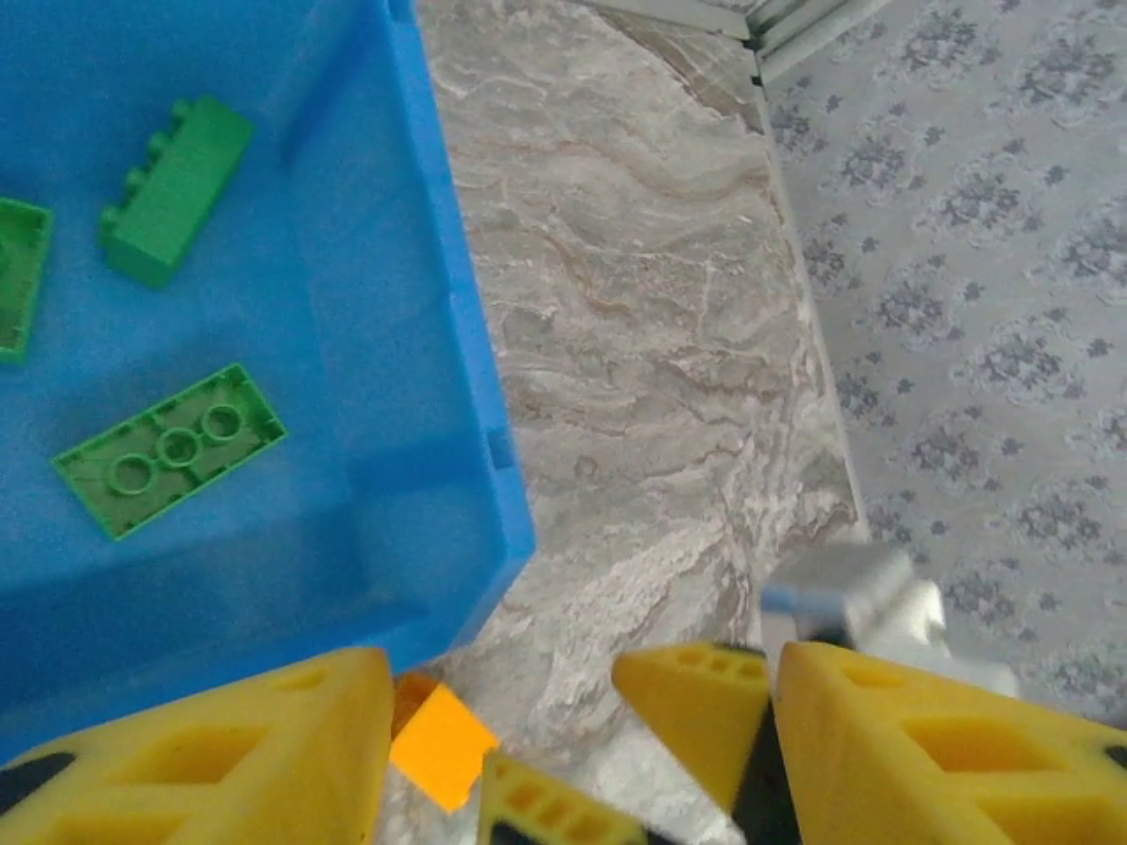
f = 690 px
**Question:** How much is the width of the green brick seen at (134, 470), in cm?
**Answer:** approximately 3.1 centimeters

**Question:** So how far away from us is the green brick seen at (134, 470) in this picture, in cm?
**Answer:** approximately 22.6 centimeters

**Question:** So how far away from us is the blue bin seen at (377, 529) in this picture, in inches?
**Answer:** approximately 10.7 inches

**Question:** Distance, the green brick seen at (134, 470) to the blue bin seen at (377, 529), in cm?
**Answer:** approximately 8.6 centimeters

